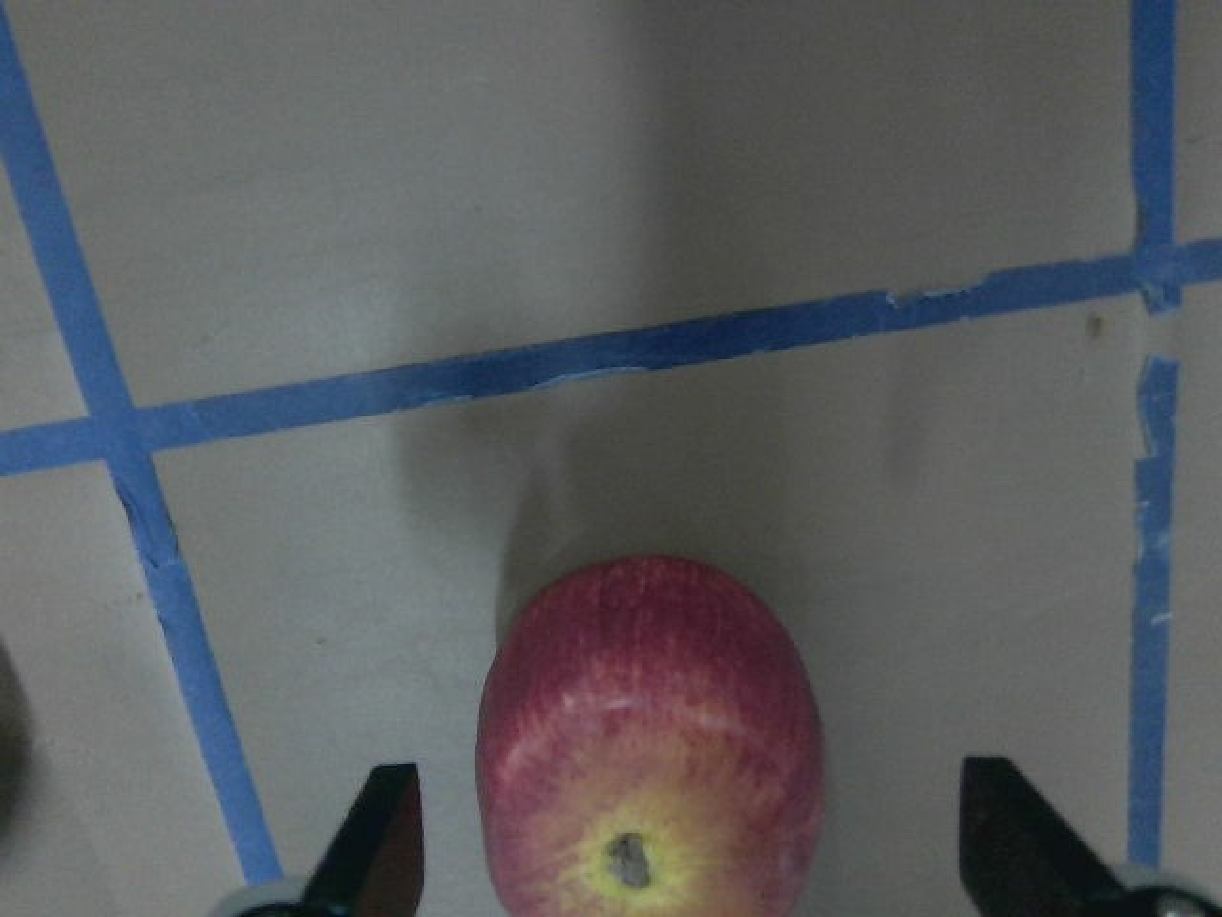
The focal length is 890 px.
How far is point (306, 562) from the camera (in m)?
0.209
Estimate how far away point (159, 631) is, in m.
0.211
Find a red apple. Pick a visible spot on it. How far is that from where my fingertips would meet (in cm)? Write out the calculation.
Where the fingertips would meet: at (684, 779), depth ≈ 16.0 cm
Red apple: at (652, 746), depth ≈ 15.8 cm
Forward = object depth - fingertip depth = 15.8 - 16.0 = -0.2 cm
Right of the fingertips ≈ -0.6 cm
Down from the fingertips ≈ -0.7 cm
Straight-line distance = sqrt(forward^2 + right^2 + down^2) = sqrt((-0.2)^2 + (-0.6)^2 + (-0.7)^2) = 0.9 cm
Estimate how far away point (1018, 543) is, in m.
0.220
